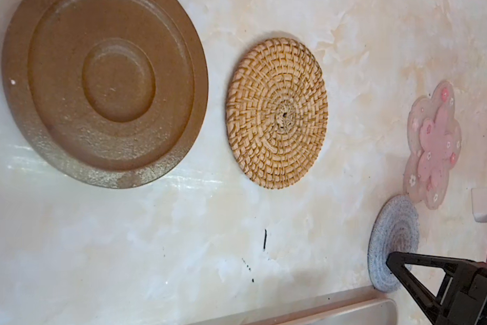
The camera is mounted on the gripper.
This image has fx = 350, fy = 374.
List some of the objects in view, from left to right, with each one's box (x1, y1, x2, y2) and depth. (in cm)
woven rattan coaster: [226, 38, 328, 189]; 27.1 cm
pink flower coaster: [403, 81, 462, 209]; 44.9 cm

